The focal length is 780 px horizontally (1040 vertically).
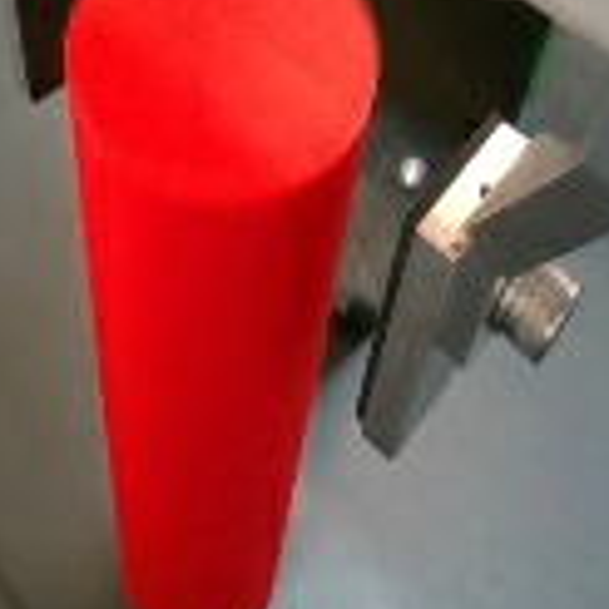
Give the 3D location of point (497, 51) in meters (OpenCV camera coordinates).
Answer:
(0.068, -0.068, 0.296)

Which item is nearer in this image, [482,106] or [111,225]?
[111,225]

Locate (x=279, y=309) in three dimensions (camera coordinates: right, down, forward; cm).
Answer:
(-0.4, 0.1, 12.8)

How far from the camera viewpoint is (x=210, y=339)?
12.8cm

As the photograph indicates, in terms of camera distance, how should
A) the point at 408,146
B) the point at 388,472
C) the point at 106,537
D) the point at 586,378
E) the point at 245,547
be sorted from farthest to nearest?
the point at 408,146
the point at 586,378
the point at 388,472
the point at 106,537
the point at 245,547

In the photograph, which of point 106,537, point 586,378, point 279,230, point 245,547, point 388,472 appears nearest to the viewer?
point 279,230

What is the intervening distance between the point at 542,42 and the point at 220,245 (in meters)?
0.205

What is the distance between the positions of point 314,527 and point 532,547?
7.0 centimetres

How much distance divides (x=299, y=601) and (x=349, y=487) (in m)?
0.035

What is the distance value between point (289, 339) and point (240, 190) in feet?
0.107

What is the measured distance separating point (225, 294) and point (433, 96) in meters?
0.220

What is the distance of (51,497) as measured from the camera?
24.3 centimetres

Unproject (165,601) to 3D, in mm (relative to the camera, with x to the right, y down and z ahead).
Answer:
(-37, 60, 203)

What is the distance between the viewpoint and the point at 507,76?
0.298 metres

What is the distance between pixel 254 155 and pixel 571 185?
0.041 meters

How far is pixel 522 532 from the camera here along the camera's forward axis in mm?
261

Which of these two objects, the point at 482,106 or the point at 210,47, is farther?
the point at 482,106

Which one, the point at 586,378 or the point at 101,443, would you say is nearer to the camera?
the point at 101,443

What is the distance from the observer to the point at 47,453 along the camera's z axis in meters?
0.250

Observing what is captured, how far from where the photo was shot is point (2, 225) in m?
0.292

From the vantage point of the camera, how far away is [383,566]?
248 mm

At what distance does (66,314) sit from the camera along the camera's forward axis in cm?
27.7

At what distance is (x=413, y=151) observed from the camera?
0.325m
